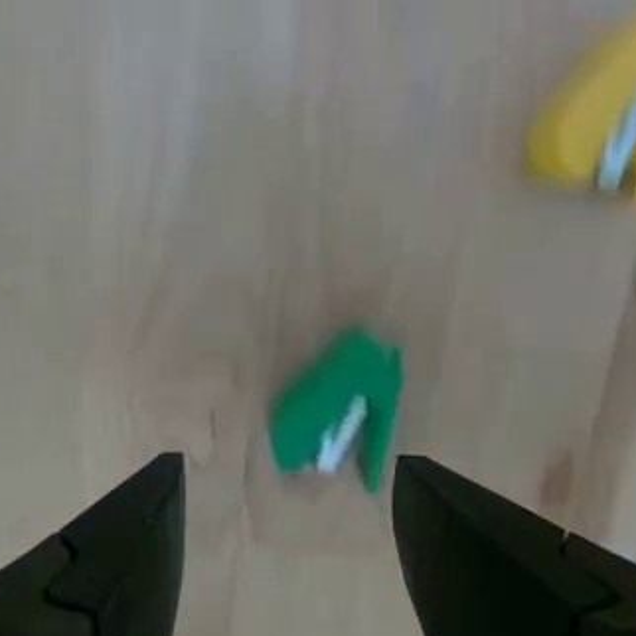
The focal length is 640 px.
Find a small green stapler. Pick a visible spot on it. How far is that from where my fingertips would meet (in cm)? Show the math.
Where the fingertips would meet: pixel (285, 474), depth ≈ 11.0 cm
Small green stapler: pixel (340, 411), depth ≈ 16.1 cm
Ahead = object depth - fingertip depth = 16.1 - 11.0 = 5.1 cm
Right of the fingertips ≈ 1.9 cm
Down from the fingertips ≈ -0.7 cm
Straight-line distance = sqrt(ahead^2 + right^2 + down^2) = sqrt(5.1^2 + 1.9^2 + (-0.7)^2) = 5.5 cm
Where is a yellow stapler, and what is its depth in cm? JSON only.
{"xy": [609, 125], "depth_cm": 13.8}
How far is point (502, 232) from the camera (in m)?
0.161
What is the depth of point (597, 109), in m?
0.137
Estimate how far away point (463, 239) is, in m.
0.161
